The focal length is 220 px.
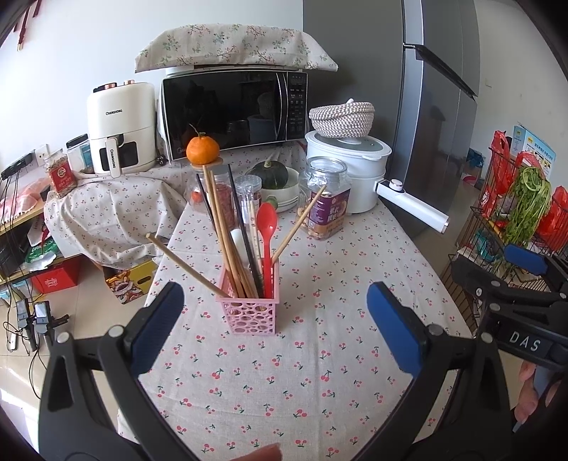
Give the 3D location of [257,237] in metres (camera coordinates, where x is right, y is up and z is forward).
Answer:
(-0.022, -0.019, 0.284)

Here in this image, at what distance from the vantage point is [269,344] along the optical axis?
0.941 feet

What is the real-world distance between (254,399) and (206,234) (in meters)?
0.367

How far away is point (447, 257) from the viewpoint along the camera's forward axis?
32.25 inches

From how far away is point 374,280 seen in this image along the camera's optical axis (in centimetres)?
38.4

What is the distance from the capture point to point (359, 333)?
294mm

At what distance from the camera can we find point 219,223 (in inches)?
10.38

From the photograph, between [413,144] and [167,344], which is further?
[413,144]

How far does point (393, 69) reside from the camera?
1.539 ft

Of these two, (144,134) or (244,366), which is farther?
(144,134)

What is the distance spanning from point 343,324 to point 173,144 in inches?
23.24

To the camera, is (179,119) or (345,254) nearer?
(345,254)

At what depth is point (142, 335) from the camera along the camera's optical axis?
6.6 centimetres

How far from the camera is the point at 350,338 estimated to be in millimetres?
289

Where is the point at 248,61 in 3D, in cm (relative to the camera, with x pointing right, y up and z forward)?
(-7.1, 44.7, 48.4)

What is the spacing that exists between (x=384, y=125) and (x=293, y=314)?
62.4 cm

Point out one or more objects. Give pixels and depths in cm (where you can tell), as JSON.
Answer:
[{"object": "white pot", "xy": [350, 170]}, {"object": "orange", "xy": [202, 151], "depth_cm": 47.8}, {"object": "pink holder", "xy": [250, 313], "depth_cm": 26.5}, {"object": "purple label", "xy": [325, 200]}, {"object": "desk", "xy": [319, 382], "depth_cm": 23.3}, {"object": "red spoon", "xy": [266, 231], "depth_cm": 28.7}]

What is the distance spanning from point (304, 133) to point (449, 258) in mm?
658
